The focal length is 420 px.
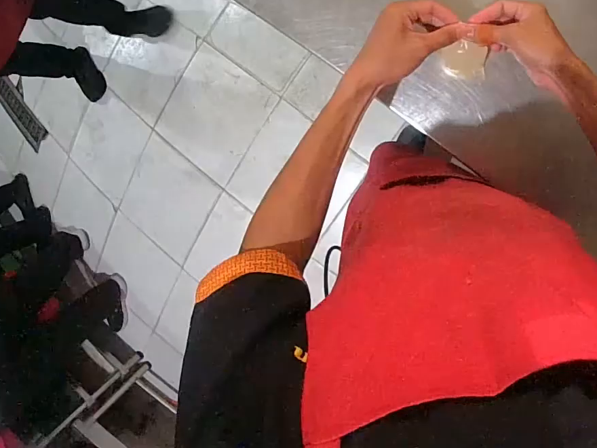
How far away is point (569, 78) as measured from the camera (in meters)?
0.323

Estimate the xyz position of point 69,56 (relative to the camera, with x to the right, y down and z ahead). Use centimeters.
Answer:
(-113.7, -73.5, 164.3)

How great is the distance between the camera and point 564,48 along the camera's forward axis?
0.318m

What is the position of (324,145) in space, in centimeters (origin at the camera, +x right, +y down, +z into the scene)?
(2.4, -7.5, 39.7)

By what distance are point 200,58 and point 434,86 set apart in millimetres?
1277

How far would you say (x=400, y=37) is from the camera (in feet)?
1.234

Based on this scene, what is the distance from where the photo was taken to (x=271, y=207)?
0.399m

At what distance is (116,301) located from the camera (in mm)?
1927

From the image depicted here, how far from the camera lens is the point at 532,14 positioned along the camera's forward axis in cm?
34.2

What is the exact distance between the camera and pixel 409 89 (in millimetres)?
502

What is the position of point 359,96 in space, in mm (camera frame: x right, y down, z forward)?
(57, -125, 394)

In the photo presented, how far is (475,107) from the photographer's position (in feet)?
1.565

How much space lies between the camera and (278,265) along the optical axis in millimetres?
375
